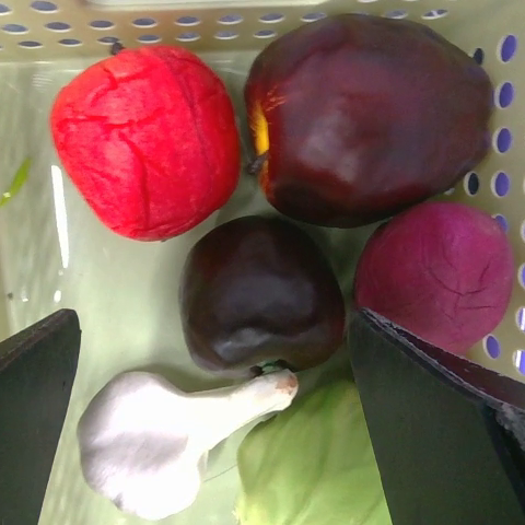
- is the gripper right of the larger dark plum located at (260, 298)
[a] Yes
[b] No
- b
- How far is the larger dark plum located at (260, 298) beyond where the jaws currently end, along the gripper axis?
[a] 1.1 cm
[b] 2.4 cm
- a
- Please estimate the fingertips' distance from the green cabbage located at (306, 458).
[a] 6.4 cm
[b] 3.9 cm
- a
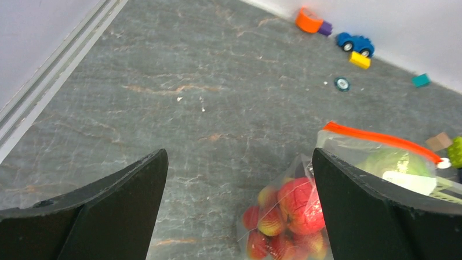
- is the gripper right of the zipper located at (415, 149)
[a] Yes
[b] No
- b
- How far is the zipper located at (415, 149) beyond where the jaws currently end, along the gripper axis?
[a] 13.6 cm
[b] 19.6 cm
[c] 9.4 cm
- c
